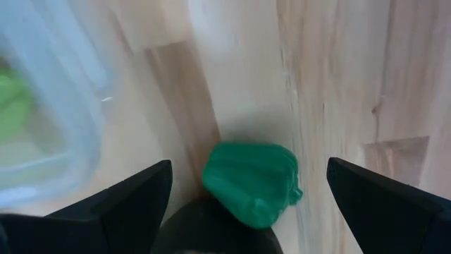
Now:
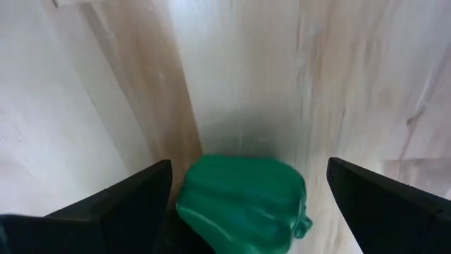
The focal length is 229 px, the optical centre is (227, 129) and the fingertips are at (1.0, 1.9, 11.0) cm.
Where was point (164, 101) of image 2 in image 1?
[195, 110]
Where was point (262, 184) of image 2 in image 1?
[266, 158]
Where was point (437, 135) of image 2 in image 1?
[399, 120]
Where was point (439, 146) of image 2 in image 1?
[402, 130]
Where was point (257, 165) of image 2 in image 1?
[262, 148]
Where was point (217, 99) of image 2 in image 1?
[231, 106]
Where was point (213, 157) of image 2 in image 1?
[228, 144]
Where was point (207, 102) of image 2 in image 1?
[225, 110]
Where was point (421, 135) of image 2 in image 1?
[385, 122]
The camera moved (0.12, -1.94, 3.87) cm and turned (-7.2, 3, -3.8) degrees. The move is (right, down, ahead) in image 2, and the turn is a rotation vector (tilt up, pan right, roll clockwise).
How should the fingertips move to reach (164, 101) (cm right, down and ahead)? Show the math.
Same point in image 1: (195, 110)
Lens distortion: small
Corrected for the turn = (195, 110) rotated by (7.2, -3, 3.8) degrees = (184, 78)
Disparity in y = 78 - 101 = -23 px
Pixels from centre = 78 - 129 = -51 px
Depth = (focal length · move down - pixels from centre · move ahead) / disparity = (229 · (-1.94) - (-51) · 3.87) / (-23) = (-444.26 - (-197.37)) / (-23) = -246.89 / (-23) = 10.7 cm
Right of the camera = (x - centre x) · depth / focal length = (164 - 227) · 10.7 / 229 = -2.9 cm
Down from the camera = (y - centre y) · depth / focal length = (101 - 129) · 10.7 / 229 = -1.3 cm
Offset = (right, down, depth) - fingertips = (-2.9, -1.3, 10.7) - (1.0, 1.9, 11.0) = (-3.9, -3.2, -0.3) cm
Between the fingers? no
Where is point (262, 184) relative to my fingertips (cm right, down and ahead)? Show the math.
Same point in image 1: (266, 158)
Lens distortion: small
Corrected for the turn = (266, 158) rotated by (7.2, -3, 3.8) degrees = (252, 131)
Disparity in y = 131 - 184 = -53 px
Pixels from centre = 131 - 129 = 2 px
Depth = (focal length · move down - pixels from centre · move ahead) / disparity = (229 · (-1.94) - 2 · 3.87) / (-53) = (-444.26 - 7.74) / (-53) = -452 / (-53) = 8.5 cm
Right of the camera = (x - centre x) · depth / focal length = (262 - 227) · 8.5 / 229 = 1.3 cm
Down from the camera = (y - centre y) · depth / focal length = (184 - 129) · 8.5 / 229 = 2.0 cm
Offset = (right, down, depth) - fingertips = (1.3, 2.0, 8.5) - (1.0, 1.9, 11.0) = (0.3, 0.1, -2.5) cm
Between the fingers? yes
